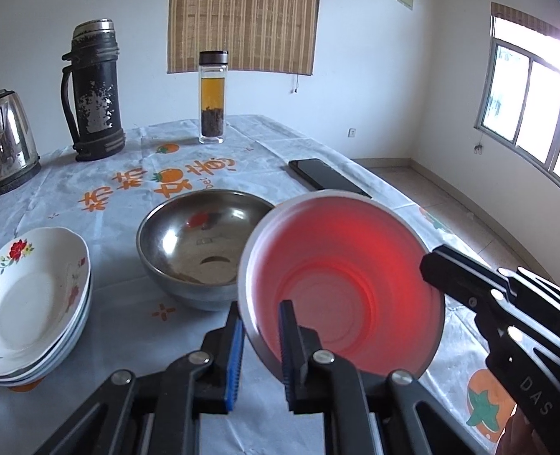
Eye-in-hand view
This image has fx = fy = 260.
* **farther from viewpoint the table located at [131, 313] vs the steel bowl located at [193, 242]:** The steel bowl
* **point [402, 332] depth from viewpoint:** 5.4 inches
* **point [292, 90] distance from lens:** 77.0 inches
